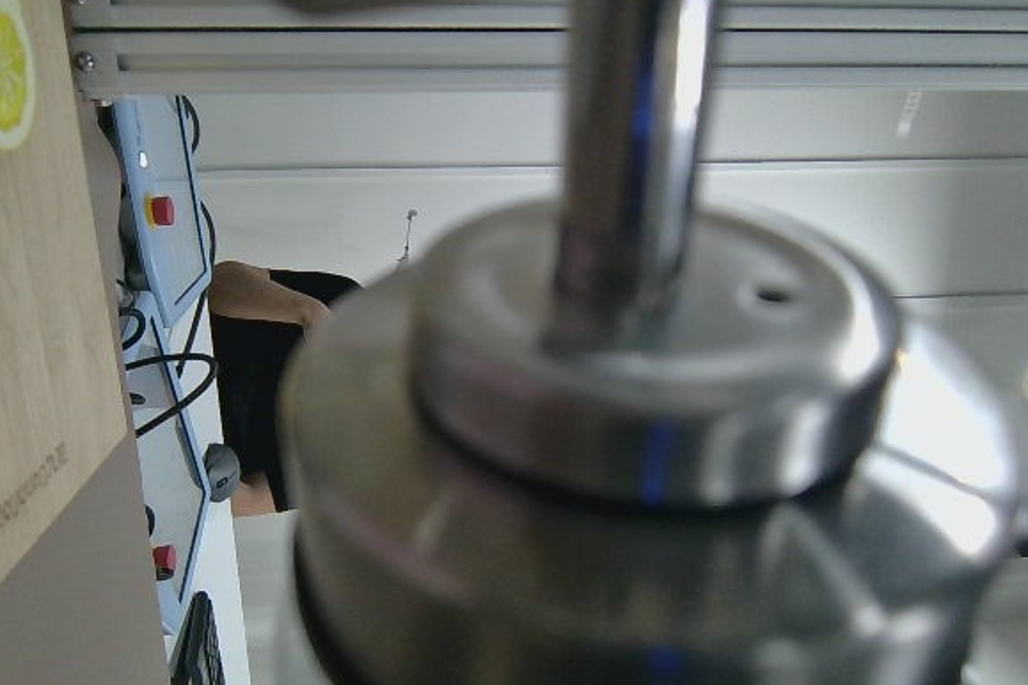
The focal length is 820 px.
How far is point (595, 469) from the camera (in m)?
0.171
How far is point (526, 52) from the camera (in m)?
0.467
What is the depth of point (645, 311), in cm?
19.6
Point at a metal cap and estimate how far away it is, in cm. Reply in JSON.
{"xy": [734, 396], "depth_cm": 17.8}
